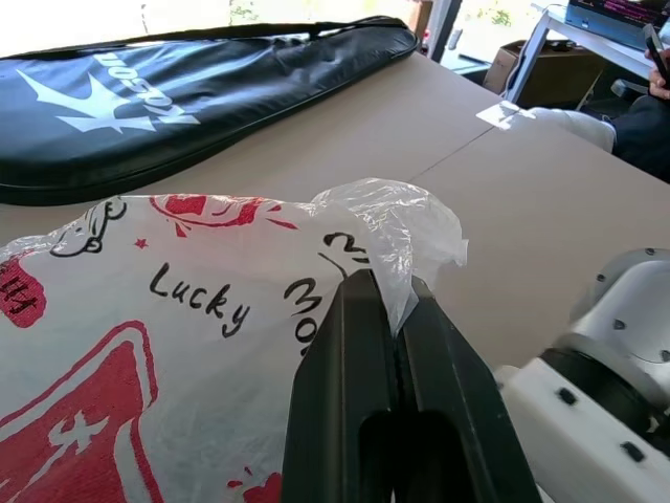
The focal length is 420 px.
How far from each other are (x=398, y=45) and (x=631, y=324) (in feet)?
1.912

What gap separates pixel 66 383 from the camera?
0.438 ft

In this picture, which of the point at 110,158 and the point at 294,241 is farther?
the point at 110,158

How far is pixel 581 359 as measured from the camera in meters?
0.176

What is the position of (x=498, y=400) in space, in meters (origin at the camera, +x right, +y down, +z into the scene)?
(0.025, 0.022, 0.063)

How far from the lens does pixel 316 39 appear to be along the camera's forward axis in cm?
58.9

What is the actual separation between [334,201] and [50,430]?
114 mm

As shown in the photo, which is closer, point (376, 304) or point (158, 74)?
point (376, 304)

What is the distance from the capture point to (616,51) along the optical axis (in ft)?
3.971

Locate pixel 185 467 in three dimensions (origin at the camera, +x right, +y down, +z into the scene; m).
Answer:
(-0.038, 0.055, 0.105)

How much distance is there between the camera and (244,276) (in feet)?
0.387

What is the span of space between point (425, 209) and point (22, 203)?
0.346 meters

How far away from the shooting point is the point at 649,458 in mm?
132

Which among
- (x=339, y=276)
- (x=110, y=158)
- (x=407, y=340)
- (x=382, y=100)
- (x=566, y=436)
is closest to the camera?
(x=407, y=340)

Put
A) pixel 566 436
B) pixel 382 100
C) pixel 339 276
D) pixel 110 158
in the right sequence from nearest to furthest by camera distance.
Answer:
pixel 339 276
pixel 566 436
pixel 110 158
pixel 382 100

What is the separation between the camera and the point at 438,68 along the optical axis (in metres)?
0.676

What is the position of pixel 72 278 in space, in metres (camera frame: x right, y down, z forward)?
(-0.091, 0.009, 0.143)

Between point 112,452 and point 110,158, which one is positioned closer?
point 112,452

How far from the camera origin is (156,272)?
133 millimetres

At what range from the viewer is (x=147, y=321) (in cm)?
13.0

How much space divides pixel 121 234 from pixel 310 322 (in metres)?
0.081

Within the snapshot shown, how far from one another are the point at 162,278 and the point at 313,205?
5.5 cm

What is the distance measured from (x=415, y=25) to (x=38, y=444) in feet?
4.271
